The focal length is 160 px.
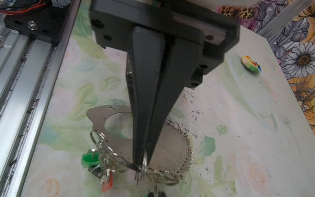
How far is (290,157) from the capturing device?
1.287 feet

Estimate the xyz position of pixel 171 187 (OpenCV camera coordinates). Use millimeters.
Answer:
(21, 123, 228)

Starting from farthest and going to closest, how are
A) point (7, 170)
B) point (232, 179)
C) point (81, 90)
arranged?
1. point (232, 179)
2. point (81, 90)
3. point (7, 170)

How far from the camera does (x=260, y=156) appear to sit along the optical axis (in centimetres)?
34.5

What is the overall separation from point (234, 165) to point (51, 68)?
1.144 feet

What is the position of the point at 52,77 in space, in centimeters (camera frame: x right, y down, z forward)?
(-15.2, -2.8, 23.4)

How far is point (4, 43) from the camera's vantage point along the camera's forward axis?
22.8cm

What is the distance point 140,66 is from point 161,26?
0.027 meters

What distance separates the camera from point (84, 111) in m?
0.228

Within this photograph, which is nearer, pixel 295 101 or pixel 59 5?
pixel 59 5

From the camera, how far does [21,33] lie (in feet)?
0.801

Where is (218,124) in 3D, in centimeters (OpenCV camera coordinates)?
(12.8, 5.2, 33.6)

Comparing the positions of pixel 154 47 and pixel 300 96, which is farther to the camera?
pixel 300 96

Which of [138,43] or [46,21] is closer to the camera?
[138,43]

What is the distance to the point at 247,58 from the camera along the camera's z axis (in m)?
0.515

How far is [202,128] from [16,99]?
292 mm

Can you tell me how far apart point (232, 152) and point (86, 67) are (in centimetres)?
31.0

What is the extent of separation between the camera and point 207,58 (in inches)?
5.17

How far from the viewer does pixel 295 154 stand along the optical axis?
0.407 metres

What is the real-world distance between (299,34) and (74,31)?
2.616 ft

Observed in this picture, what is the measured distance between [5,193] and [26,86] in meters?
0.120

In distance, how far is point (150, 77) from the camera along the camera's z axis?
10.0 centimetres

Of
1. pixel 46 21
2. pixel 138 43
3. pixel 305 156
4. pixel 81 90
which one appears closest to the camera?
pixel 138 43
